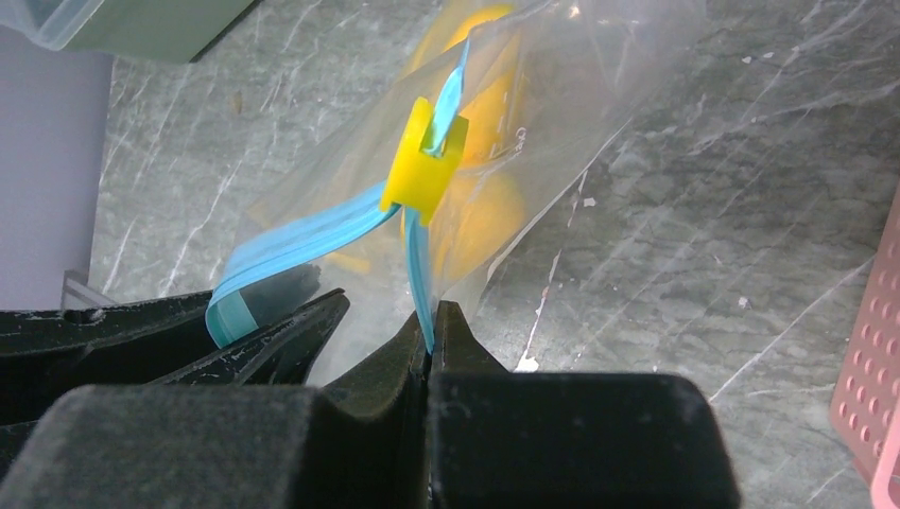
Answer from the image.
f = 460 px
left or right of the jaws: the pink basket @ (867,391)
right
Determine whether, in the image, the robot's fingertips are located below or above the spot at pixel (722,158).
below
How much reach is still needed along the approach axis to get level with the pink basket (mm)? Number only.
12
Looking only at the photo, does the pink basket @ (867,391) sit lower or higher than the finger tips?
lower
